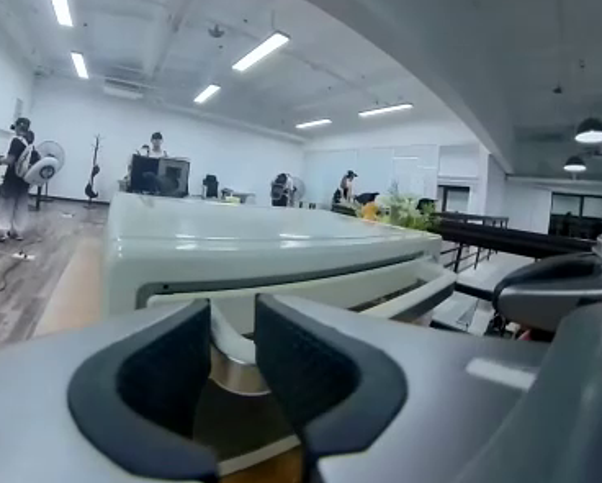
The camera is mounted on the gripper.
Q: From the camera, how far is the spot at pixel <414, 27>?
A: The depth is 1.387 m.
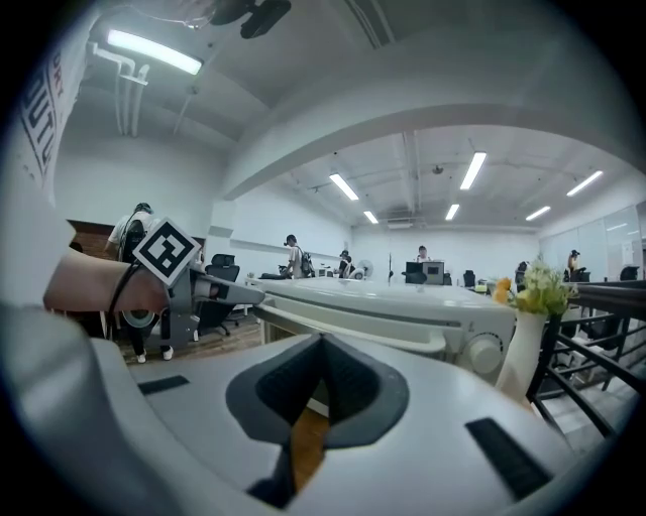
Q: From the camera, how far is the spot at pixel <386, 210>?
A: The depth is 5.373 m.
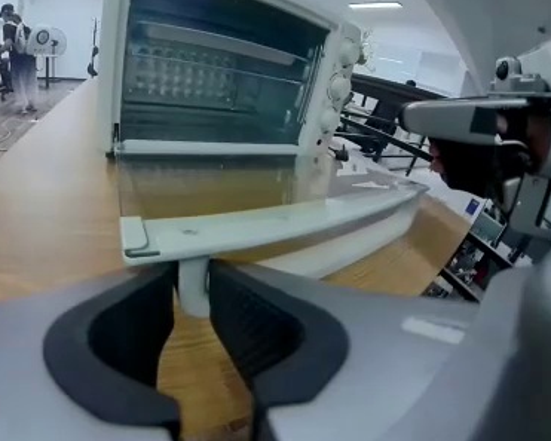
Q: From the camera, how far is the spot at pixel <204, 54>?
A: The depth is 0.239 m.
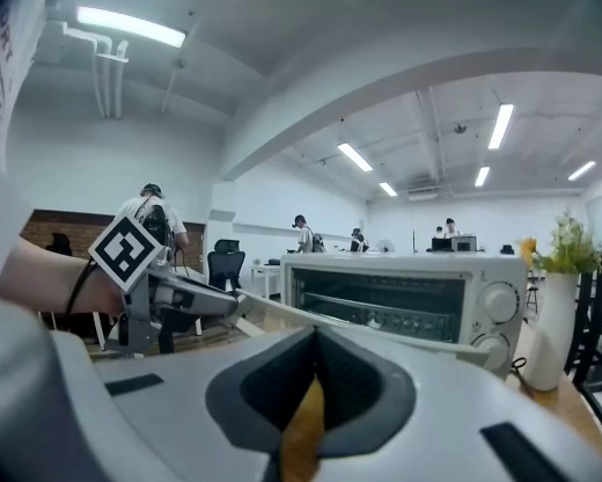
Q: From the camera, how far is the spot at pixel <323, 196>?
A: The depth is 4.460 m.
